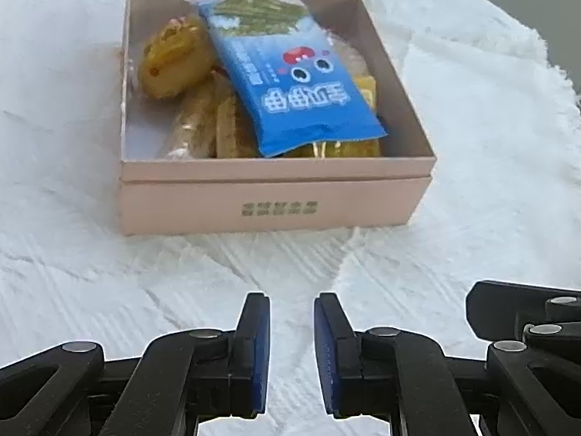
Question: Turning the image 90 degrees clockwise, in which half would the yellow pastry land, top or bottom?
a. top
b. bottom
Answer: a. top

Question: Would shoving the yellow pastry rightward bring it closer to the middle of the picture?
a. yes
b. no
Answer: a. yes

